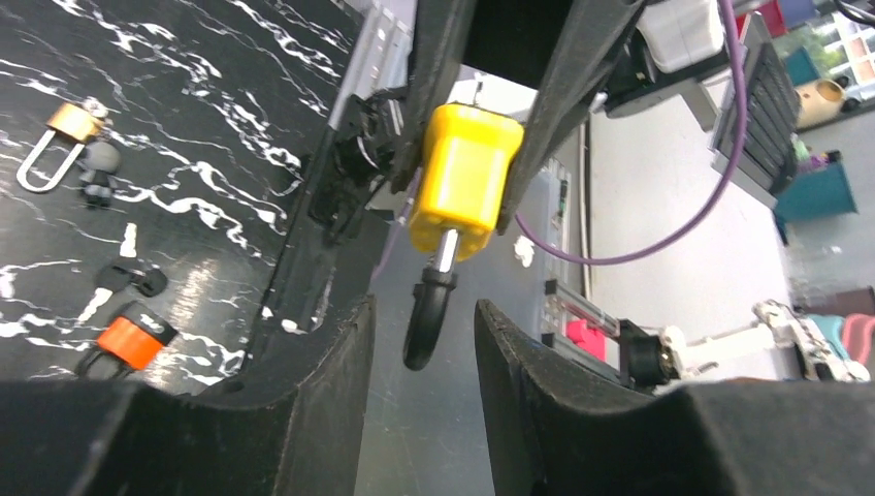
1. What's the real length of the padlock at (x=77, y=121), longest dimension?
approximately 9.8 cm
